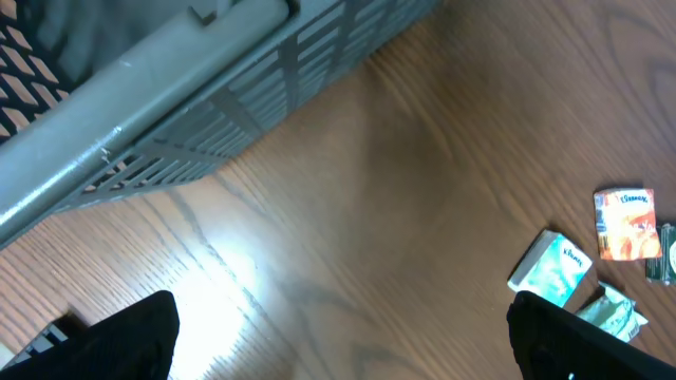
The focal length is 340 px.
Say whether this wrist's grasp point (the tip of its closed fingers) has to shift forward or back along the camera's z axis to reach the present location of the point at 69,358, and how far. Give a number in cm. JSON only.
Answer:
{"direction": "back", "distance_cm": 3.1}

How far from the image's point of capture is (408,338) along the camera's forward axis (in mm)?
360

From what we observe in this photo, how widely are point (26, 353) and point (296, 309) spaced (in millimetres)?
245

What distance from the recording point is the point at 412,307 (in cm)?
36.1

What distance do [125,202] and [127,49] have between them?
0.483 ft

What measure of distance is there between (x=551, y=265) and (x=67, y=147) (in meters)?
0.39

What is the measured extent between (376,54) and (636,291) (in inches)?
15.54

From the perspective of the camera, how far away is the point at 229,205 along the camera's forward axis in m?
0.34

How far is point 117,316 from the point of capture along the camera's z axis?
0.08 metres

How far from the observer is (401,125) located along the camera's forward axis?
363 millimetres

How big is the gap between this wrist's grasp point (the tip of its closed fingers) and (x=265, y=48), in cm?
9.4

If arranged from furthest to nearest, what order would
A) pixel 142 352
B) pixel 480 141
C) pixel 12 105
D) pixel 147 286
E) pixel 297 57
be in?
pixel 480 141 → pixel 147 286 → pixel 12 105 → pixel 297 57 → pixel 142 352

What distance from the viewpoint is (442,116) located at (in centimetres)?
36.7

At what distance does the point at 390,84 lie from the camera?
36.2 centimetres

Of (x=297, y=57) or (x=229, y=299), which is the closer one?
(x=297, y=57)

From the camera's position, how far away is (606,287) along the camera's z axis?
0.36m

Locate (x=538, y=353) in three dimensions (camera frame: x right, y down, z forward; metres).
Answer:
(0.045, 0.037, 0.078)

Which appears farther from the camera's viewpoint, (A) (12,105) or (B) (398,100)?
(B) (398,100)

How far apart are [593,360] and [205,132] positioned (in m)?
0.18

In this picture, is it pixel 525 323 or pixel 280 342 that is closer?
pixel 525 323

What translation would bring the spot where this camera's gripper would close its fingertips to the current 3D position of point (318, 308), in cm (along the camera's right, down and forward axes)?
(-2.2, 8.7, 25.7)

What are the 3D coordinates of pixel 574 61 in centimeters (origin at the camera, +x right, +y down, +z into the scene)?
(26.3, -14.6, 38.2)

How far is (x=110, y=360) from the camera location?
7.4cm

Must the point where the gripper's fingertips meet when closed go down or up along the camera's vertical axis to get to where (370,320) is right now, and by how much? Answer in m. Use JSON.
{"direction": "down", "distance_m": 0.101}

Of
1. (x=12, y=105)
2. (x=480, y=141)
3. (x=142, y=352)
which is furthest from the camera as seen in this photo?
(x=480, y=141)

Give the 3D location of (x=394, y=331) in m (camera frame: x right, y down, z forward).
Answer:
(0.057, 0.148, 0.359)

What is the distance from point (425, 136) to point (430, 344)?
22.1 centimetres
